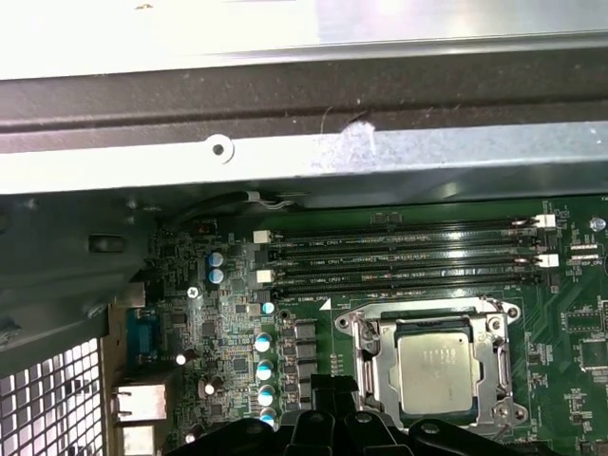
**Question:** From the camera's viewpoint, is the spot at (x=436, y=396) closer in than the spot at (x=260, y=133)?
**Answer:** no

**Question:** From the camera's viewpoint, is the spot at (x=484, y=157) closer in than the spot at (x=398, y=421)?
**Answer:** yes

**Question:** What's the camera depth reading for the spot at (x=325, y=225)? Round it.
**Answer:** ~21 cm

